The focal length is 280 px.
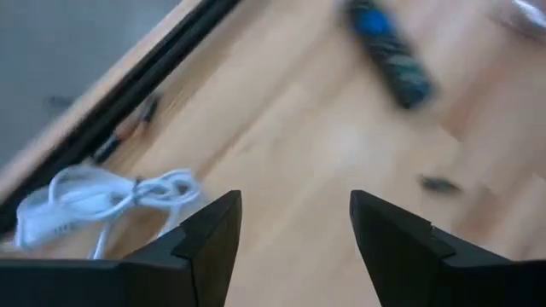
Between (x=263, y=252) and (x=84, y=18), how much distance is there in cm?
127.5

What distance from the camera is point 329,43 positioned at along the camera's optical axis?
0.297 metres

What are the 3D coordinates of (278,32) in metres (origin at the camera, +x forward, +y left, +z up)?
(0.293, -0.004, 0.131)

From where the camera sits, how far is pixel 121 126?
0.865 feet

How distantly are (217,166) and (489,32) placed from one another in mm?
344

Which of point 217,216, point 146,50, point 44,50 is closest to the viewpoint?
point 217,216

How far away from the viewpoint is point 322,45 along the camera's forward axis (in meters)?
0.295

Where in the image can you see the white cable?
(94, 198)

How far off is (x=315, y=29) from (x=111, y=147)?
0.240 metres

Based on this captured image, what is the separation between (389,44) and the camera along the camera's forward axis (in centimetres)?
27.9

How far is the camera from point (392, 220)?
0.078 meters

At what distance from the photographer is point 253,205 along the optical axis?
0.881ft

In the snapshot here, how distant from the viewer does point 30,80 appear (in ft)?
3.402

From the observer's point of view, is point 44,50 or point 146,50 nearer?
point 146,50

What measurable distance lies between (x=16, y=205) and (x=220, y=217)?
265mm

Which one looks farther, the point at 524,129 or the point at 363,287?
the point at 524,129

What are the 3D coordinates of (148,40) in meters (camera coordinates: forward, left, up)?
(0.267, 0.123, 0.112)

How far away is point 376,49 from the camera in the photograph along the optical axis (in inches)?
10.93
